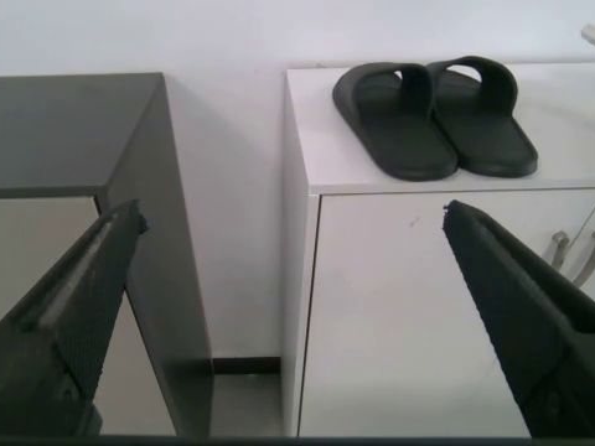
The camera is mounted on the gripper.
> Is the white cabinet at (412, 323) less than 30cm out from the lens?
No
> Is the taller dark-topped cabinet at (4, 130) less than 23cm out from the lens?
No
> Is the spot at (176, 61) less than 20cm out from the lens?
No
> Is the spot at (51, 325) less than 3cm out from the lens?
No
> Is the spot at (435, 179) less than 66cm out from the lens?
Yes
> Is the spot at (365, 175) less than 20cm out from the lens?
No
